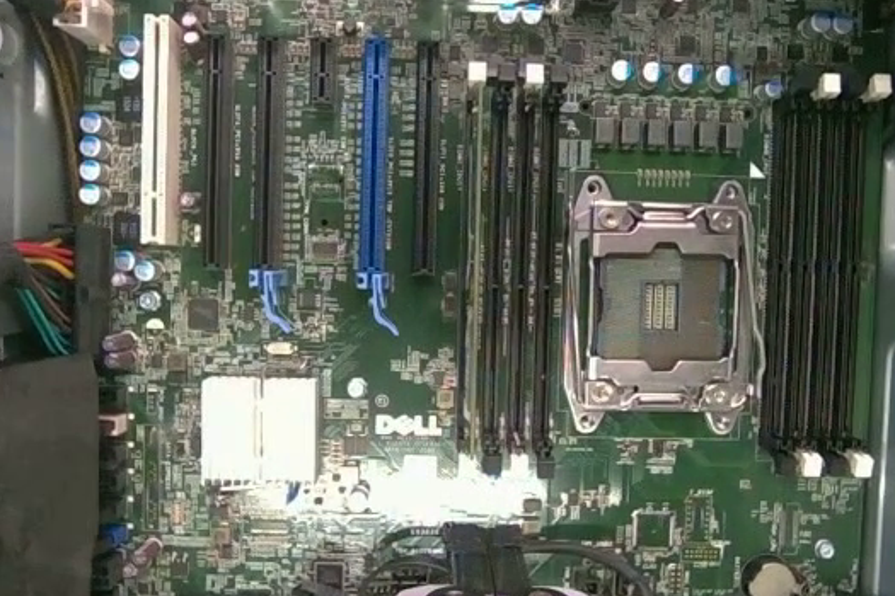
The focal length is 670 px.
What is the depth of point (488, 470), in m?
0.27
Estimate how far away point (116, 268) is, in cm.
26.3
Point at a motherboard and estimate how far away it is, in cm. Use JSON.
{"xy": [493, 217], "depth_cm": 27.0}
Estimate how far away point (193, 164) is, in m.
0.27
